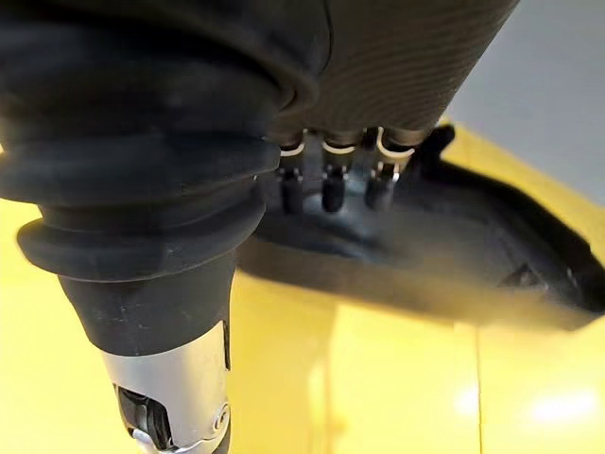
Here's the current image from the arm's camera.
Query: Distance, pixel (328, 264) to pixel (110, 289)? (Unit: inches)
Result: ~5.0 inches
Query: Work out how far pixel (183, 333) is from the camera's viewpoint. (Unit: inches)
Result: ~2.5 inches
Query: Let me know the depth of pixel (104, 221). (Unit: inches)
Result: ~1.9 inches
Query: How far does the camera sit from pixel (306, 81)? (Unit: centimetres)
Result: ~6.3 centimetres
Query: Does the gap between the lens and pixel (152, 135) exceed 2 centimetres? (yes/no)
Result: yes
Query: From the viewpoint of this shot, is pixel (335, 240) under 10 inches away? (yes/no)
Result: yes
